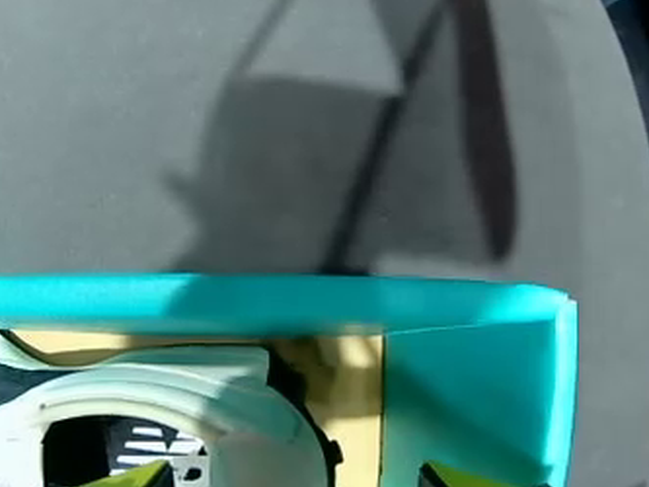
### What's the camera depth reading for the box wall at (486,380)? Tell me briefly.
11.4 centimeters or so.

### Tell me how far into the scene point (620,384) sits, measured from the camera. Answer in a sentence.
That's 25.0 centimeters.

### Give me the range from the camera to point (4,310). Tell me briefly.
6.6 centimeters or so.

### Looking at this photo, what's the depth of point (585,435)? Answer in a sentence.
I'd say 23.7 centimeters.

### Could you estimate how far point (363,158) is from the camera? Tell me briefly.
23.8 centimeters or so.

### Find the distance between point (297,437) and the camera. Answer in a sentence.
The depth is 11.3 centimeters.

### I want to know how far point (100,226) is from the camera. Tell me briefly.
20.5 centimeters, roughly.

